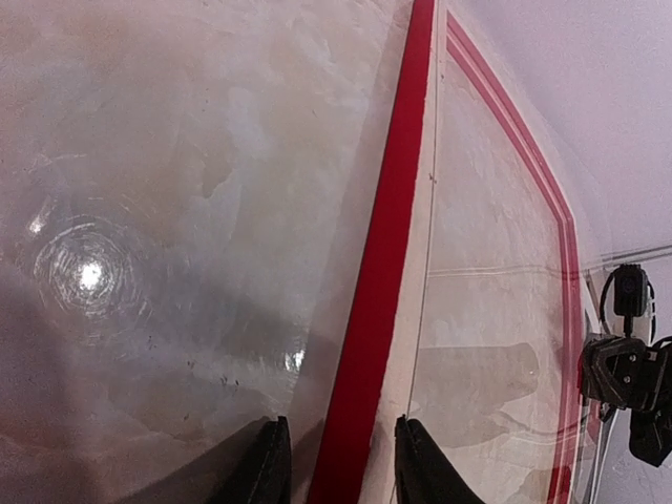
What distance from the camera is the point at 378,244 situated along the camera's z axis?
5.31 inches

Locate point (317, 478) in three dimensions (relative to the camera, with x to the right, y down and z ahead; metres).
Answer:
(-0.006, 0.070, 0.100)

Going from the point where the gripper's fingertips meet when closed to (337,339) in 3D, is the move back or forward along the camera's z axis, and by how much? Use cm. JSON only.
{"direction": "forward", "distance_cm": 2.7}

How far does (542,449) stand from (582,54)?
0.491 metres

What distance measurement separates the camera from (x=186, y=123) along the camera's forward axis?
96 mm

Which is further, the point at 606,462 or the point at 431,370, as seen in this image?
the point at 606,462

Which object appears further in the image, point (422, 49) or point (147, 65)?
point (422, 49)

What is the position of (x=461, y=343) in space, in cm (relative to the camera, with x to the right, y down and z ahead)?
(6.3, 4.6, 17.8)

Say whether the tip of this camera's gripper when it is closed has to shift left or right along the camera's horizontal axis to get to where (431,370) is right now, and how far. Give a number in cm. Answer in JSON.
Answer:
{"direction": "right", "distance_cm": 4.0}

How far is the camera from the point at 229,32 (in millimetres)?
112

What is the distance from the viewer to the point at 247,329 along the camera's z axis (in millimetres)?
99

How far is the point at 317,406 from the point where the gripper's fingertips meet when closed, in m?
0.018

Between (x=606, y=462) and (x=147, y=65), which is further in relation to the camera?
(x=606, y=462)

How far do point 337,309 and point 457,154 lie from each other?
0.142 m

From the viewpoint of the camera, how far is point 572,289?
36.5 centimetres

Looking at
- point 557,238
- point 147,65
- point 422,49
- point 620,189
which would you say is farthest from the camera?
point 620,189

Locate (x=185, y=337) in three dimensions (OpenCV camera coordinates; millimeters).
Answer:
(-38, 21, 86)

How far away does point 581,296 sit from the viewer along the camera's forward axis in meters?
0.366

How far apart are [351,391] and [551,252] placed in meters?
0.334

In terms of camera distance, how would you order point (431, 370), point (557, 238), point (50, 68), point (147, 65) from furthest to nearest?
1. point (557, 238)
2. point (431, 370)
3. point (147, 65)
4. point (50, 68)

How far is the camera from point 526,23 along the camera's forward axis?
0.374m

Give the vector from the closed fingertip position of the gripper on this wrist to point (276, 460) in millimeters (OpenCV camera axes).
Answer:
(-15, -2, -17)

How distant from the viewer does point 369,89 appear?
163 mm

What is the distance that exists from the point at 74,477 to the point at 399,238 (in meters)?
0.122

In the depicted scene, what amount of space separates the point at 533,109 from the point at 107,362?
574mm

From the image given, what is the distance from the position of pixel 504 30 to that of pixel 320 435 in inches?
19.88

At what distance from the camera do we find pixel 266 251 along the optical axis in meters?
0.108
